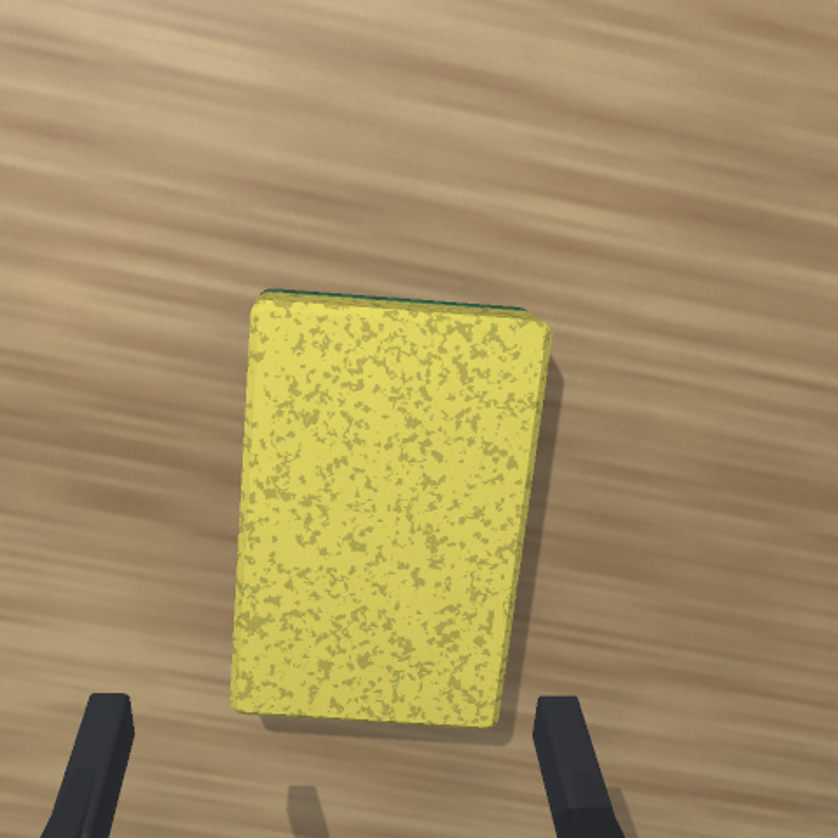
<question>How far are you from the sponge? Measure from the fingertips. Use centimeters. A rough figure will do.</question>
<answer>7</answer>
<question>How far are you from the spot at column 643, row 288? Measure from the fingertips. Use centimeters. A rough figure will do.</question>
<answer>13</answer>
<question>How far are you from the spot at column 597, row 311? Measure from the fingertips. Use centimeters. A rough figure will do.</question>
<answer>13</answer>
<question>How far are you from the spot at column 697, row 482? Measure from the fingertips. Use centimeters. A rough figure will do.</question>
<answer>13</answer>
